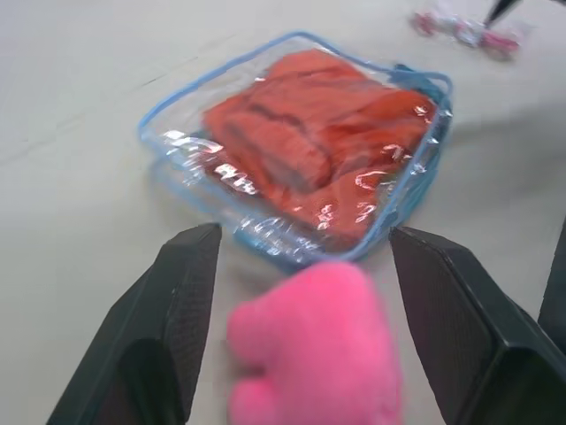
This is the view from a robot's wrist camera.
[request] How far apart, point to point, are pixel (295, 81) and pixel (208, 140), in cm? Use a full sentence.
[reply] The estimated distance from pixel (208, 140) to pixel (295, 81) is 9.6 cm.
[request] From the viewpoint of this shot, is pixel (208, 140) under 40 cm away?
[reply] Yep
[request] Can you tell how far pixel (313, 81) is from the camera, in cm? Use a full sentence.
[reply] The camera sees pixel (313, 81) at a depth of 30.3 cm.
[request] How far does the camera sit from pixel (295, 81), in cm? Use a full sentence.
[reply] Looking through the camera, pixel (295, 81) is about 30.3 cm away.
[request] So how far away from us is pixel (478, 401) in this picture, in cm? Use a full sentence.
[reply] The depth of pixel (478, 401) is 6.2 cm.
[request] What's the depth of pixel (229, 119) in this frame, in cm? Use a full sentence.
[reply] Seen from the camera, pixel (229, 119) lies at a depth of 27.8 cm.
